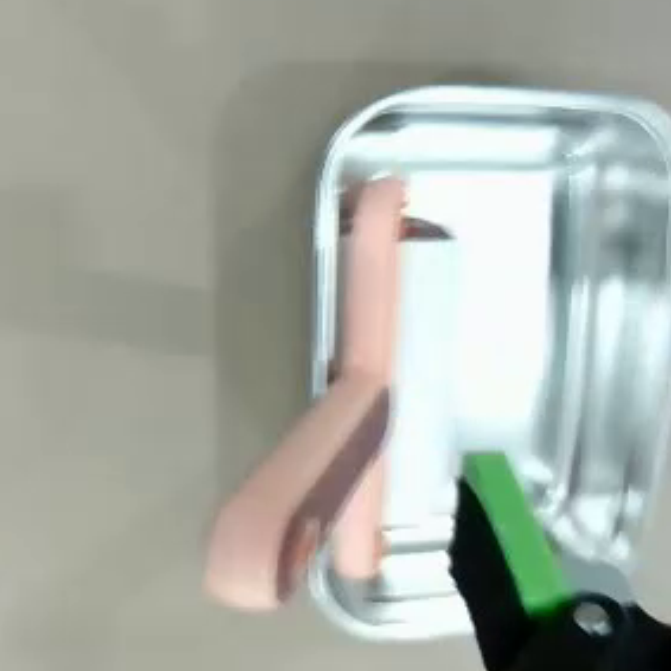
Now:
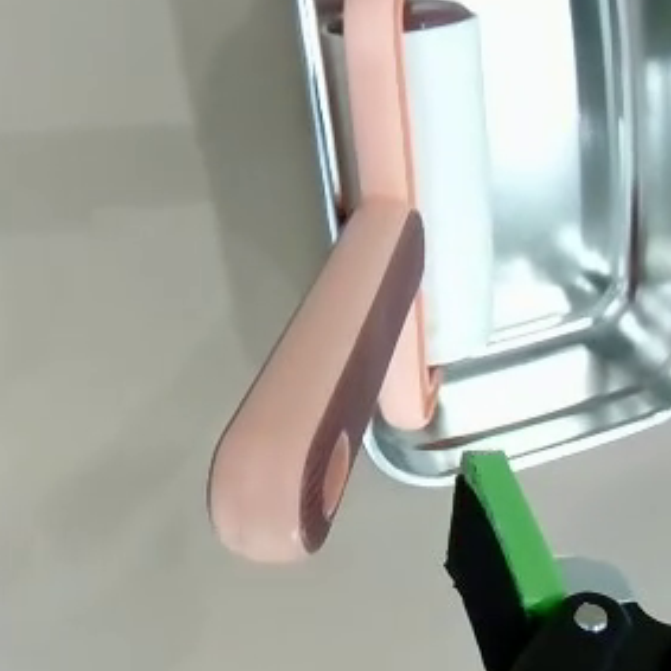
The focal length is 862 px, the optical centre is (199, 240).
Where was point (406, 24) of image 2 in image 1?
[400, 236]
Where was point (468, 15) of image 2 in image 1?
[450, 237]
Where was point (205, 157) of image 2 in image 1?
[214, 322]
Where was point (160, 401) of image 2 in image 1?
[131, 530]
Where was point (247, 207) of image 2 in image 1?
[242, 372]
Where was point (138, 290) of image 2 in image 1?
[134, 426]
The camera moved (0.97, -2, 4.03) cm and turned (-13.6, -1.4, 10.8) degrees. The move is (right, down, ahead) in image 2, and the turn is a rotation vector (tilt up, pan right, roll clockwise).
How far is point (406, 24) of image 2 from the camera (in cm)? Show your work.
Match in image 1: (400, 236)
Lens distortion: too large to triangulate
Depth by eye ≈ 21.3 cm
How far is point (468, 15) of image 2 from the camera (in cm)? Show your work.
Match in image 1: (450, 237)
Lens distortion: too large to triangulate
Depth by eye ≈ 21.3 cm
